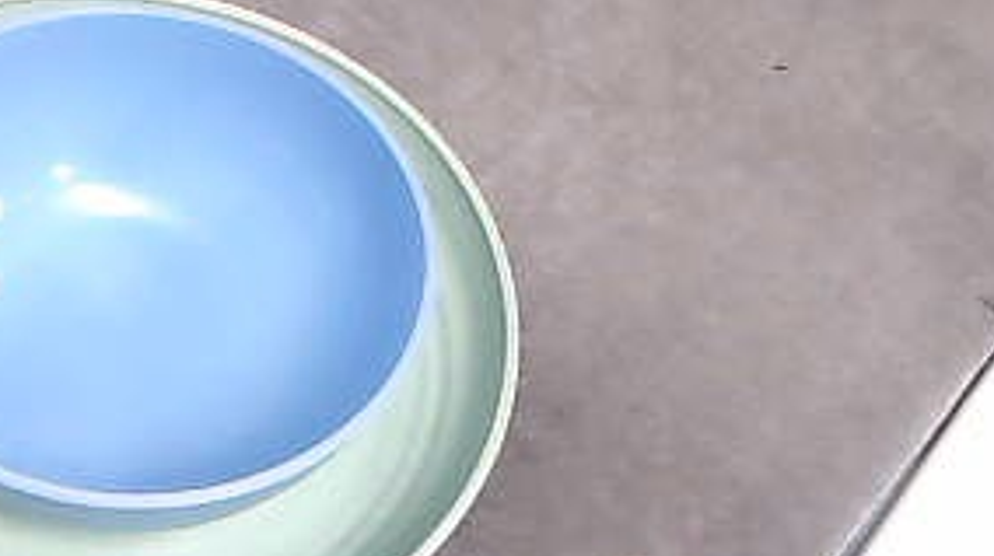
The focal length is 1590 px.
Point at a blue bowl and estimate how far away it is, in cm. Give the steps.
Position in the image: (124, 243)
Edge pixels: (122, 12), (122, 508)
Size in the image = 508 - 12 = 496 px
Actual size: about 12.7 cm
Depth = focal length * actual size / size in the image = 1590 * 12.7 / 496 = 40.7 cm
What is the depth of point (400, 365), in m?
0.38
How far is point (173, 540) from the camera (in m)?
0.37
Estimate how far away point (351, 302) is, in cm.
40.7
